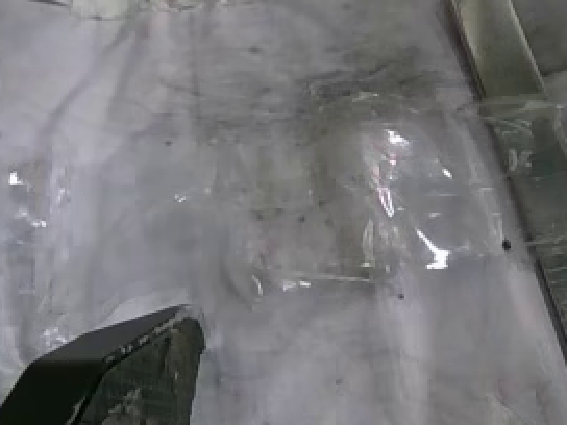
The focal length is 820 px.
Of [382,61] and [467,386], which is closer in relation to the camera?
[467,386]

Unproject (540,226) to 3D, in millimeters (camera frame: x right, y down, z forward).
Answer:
(34, 2, 106)

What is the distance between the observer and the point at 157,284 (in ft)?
0.368

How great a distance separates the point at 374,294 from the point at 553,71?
0.167 ft

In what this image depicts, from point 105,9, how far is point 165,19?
1.1cm

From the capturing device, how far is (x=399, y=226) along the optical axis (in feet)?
0.357

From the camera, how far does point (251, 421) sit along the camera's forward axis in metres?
0.098

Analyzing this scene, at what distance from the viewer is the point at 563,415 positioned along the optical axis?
9.0 centimetres

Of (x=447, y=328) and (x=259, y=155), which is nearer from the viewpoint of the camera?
(x=447, y=328)

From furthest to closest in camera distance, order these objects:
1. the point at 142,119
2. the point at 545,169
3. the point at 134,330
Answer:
the point at 142,119, the point at 545,169, the point at 134,330

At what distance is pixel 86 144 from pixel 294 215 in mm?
36

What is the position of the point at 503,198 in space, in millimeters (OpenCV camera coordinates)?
(30, -2, 110)

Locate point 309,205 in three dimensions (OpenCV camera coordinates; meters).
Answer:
(0.004, -0.001, 0.114)

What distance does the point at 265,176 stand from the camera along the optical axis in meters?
0.120

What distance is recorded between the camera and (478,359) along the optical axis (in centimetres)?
9.5

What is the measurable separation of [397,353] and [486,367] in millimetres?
11

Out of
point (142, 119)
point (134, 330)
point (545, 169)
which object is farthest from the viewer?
point (142, 119)

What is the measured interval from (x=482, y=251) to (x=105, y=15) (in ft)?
0.265

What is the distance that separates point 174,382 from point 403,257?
0.033 meters

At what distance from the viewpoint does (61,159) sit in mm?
127

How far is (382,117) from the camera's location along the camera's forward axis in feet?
0.405

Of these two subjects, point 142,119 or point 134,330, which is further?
point 142,119

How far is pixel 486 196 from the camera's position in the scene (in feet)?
0.362
